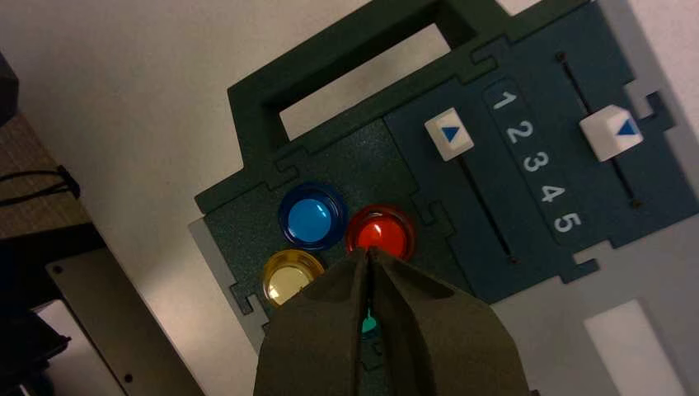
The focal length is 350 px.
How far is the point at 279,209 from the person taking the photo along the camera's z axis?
6.42 inches

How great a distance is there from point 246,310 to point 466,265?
10.8 cm

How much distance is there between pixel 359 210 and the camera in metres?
0.162

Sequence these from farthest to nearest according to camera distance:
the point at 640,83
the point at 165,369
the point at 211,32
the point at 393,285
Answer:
the point at 165,369 > the point at 211,32 > the point at 640,83 > the point at 393,285

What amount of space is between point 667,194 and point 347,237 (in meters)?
0.137

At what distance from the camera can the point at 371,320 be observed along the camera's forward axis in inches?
6.23

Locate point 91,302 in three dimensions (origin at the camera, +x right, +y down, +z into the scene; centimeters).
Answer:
(-29.4, 12.3, 39.9)

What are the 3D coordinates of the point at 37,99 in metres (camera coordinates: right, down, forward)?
(-0.244, -0.076, 0.273)

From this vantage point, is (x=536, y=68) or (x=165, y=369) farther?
(x=165, y=369)

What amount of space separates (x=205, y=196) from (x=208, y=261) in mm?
33

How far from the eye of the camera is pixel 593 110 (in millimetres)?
146

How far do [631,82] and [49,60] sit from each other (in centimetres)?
37.4

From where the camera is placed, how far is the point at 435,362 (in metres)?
0.069

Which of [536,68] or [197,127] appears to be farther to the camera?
[197,127]

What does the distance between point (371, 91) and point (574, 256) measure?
159 millimetres

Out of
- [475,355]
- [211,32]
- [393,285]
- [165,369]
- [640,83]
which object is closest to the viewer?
[475,355]

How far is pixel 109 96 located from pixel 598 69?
0.311 meters

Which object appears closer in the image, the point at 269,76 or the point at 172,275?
the point at 269,76

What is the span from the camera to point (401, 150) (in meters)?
0.157

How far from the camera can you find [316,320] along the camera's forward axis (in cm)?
7.8

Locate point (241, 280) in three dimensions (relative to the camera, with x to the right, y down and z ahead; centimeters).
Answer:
(-5.3, 4.2, 17.3)

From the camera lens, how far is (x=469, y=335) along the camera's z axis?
7.2 centimetres

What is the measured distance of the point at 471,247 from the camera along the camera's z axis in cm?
15.8
